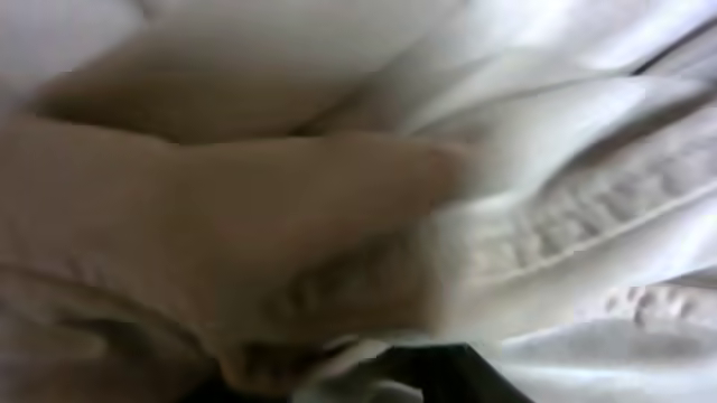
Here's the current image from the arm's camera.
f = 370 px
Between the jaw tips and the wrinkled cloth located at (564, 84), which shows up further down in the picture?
the jaw tips

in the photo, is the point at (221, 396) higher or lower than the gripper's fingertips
lower

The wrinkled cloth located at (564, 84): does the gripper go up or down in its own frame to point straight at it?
up

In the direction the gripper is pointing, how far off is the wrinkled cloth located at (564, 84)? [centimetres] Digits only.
3.5

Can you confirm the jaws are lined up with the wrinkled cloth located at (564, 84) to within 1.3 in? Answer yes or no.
no

